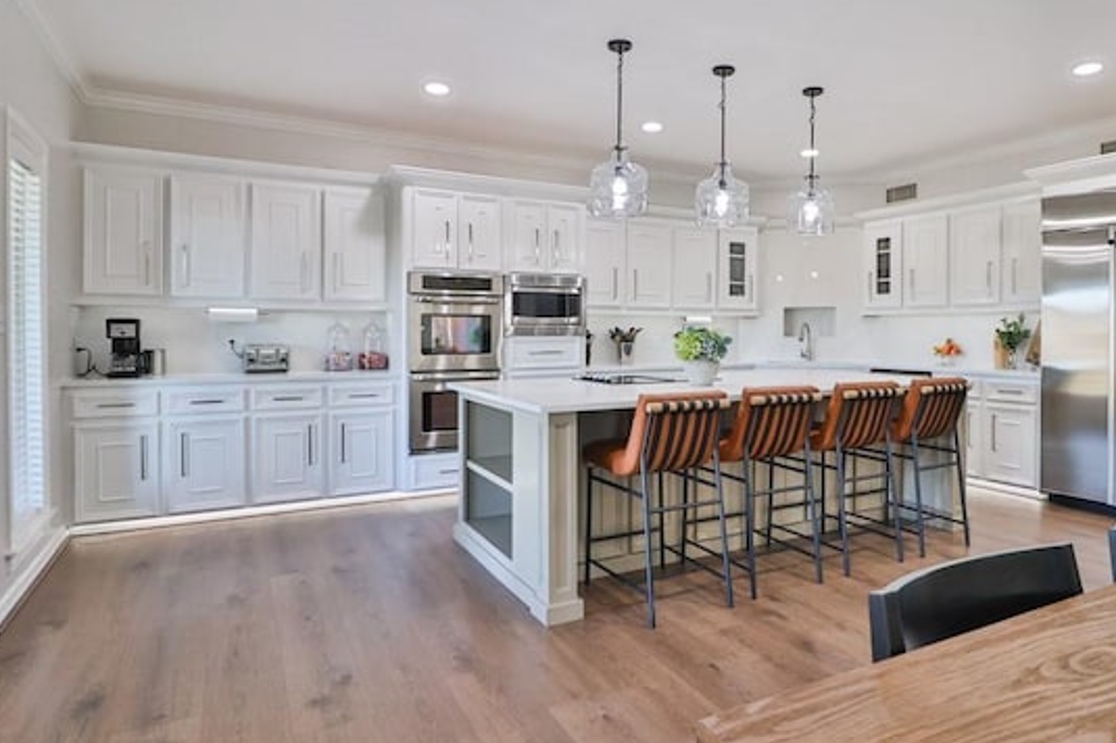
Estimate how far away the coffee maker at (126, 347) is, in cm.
471.9
